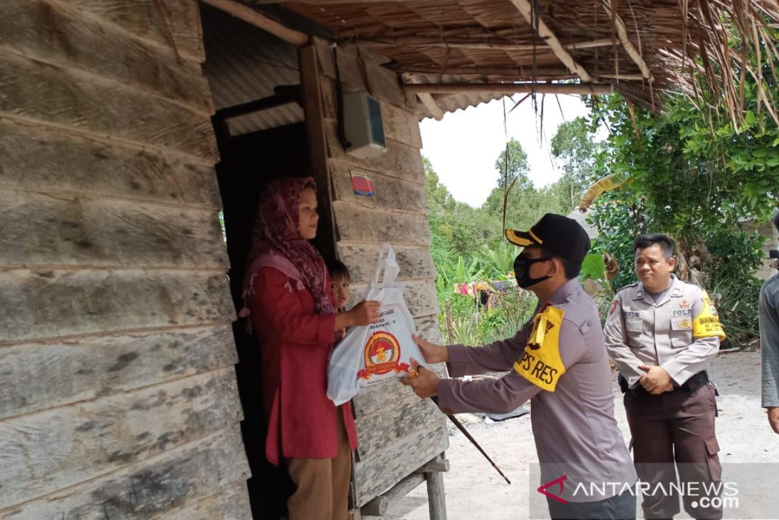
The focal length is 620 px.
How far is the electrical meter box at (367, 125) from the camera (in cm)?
354.7
